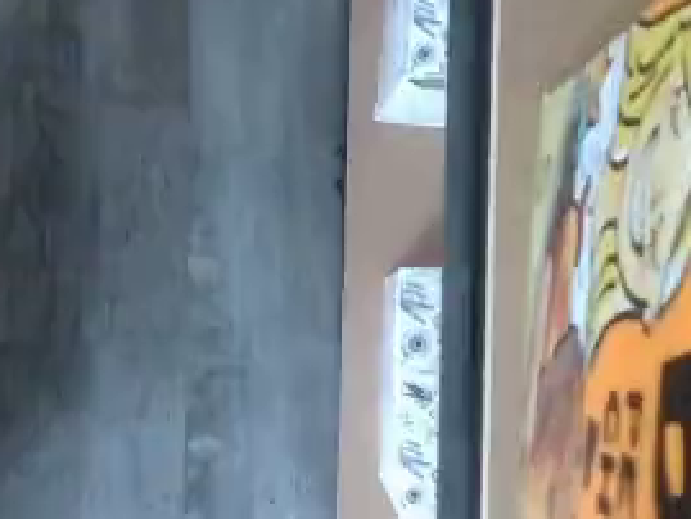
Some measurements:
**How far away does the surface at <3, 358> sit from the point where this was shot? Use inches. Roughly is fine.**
Looks like 39 in.

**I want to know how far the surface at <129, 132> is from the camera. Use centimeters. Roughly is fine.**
Roughly 99 cm.

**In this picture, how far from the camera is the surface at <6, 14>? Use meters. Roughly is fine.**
Around 0.99 m.

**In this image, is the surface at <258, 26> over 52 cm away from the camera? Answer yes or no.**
yes

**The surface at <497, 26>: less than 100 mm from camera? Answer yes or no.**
no

